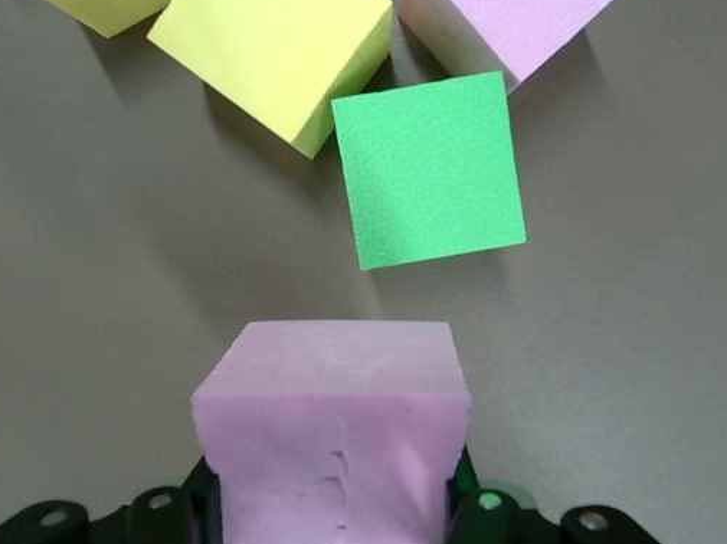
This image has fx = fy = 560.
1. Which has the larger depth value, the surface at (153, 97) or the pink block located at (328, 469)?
From the camera's viewpoint, the farther of the surface at (153, 97) and the pink block located at (328, 469) is the surface at (153, 97).
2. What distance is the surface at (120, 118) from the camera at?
The depth of the surface at (120, 118) is 252 mm.
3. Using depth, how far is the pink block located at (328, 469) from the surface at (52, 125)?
The distance separating the pink block located at (328, 469) and the surface at (52, 125) is roughly 215 mm.
